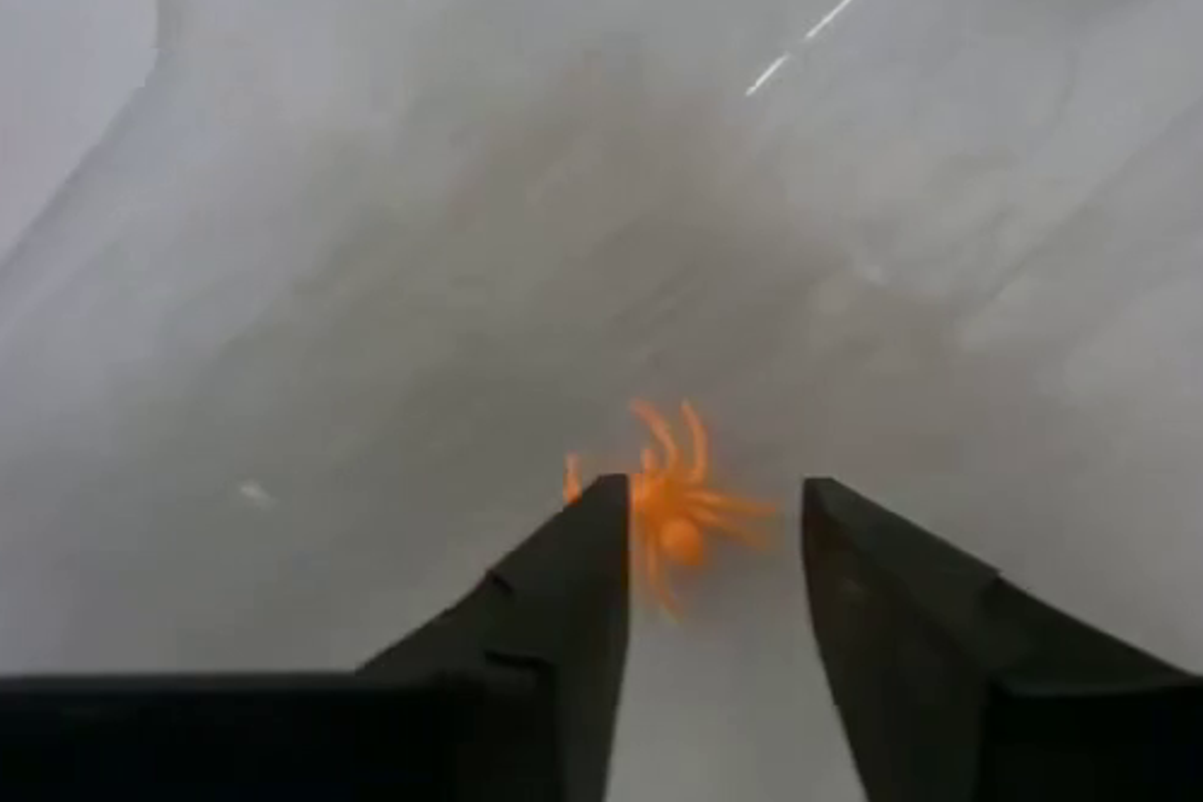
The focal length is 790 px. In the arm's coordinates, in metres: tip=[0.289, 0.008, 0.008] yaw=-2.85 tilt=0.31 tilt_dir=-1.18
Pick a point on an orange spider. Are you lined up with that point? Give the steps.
Orange spider: at (665, 513)
Going straight down, the gripper lands at: (714, 490)
Offset right in the picture ≈ -0.008 m
Offset up in the picture ≈ -0.003 m
Picture right, in the arm's axes = (cos(yaw), sin(yaw)) = (cos(-2.85), sin(-2.85)) = (-0.958, -0.287)
Picture up, in the arm's axes = (-sin(yaw), cos(yaw)) = (0.287, -0.958)
Move = offset right * picture right + offset up * picture up = -0.008 * (-0.958, -0.287) + (-0.003) * (0.287, -0.958) = (0.007, 0.005) m
Goal = tip + move = (0.289, 0.008) + (0.007, 0.005) = (0.296, 0.013) m
Length of the move = sqrt(0.007^2 + 0.005^2) = 0.009 m
Lined up (within 0.02 m)? 0.009 < 0.02, so yes
